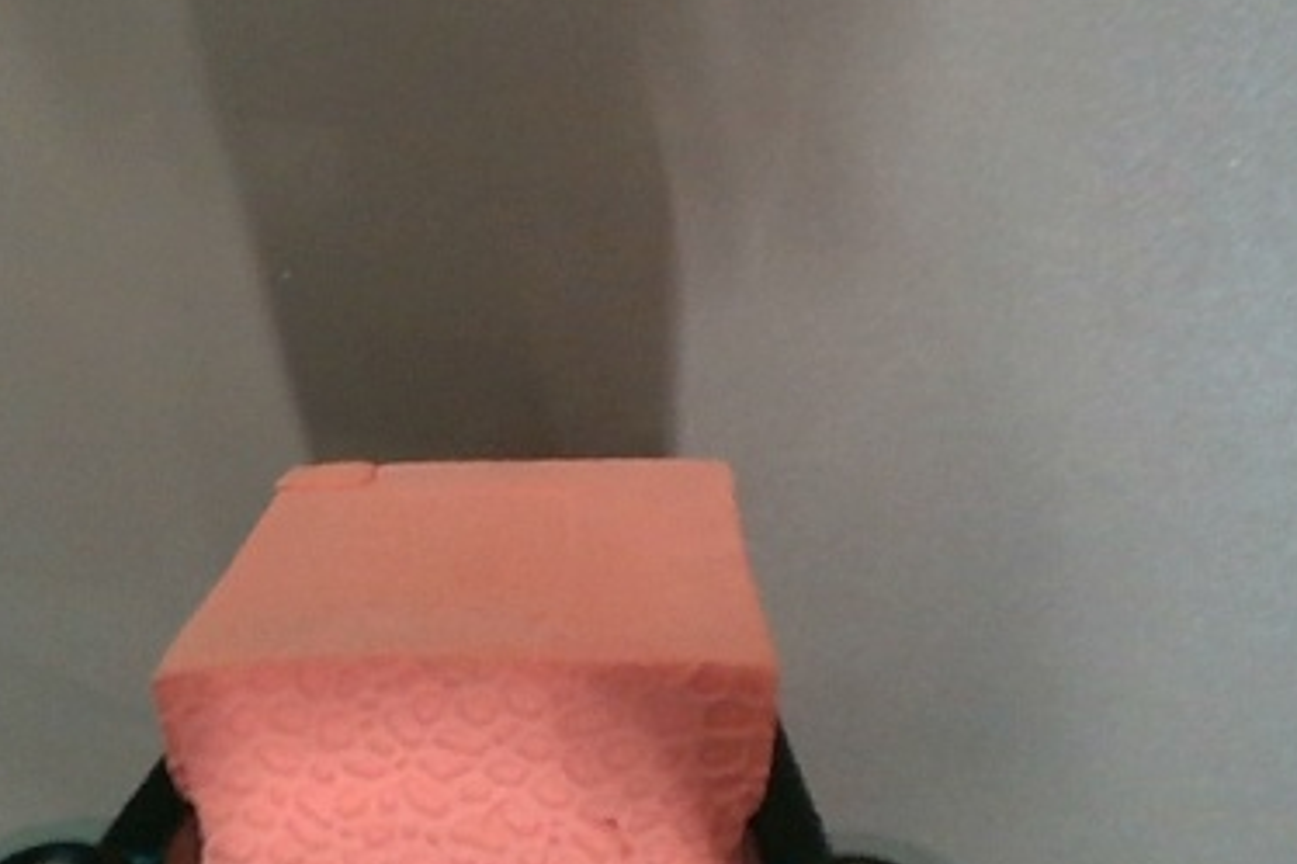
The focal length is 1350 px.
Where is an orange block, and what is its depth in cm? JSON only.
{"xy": [469, 692], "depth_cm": 12.5}
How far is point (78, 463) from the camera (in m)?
0.258
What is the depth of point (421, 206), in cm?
21.7
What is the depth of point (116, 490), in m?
0.258
